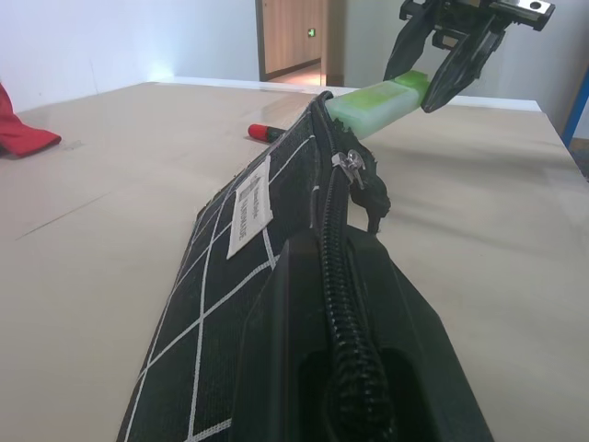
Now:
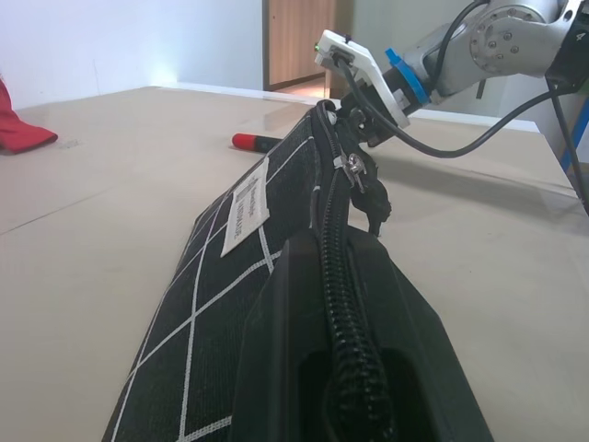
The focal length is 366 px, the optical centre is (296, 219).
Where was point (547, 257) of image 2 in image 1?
[551, 236]
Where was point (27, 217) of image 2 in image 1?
[38, 221]
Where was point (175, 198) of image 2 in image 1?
[181, 195]
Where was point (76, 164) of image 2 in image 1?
[81, 165]
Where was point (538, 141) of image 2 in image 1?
[540, 120]
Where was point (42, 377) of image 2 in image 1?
[69, 374]
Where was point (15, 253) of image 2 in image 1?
[30, 257]
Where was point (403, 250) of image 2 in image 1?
[409, 235]
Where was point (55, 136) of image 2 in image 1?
[59, 138]
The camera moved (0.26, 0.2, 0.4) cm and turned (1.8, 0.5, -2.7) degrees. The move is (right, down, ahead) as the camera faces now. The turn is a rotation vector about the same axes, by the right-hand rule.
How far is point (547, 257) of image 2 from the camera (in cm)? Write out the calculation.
Match in image 1: (551, 236)
Lens distortion: small
Corrected for the turn = (551, 236) rotated by (-1.8, -0.5, 2.7) degrees = (546, 259)
Parallax in y = 259 - 257 = 2 px, too small to triangulate
Estimated depth ≈ 24.3 cm
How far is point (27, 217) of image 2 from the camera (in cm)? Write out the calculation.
Match in image 1: (38, 221)
Lens distortion: too large to triangulate
Estimated depth ≈ 28.2 cm
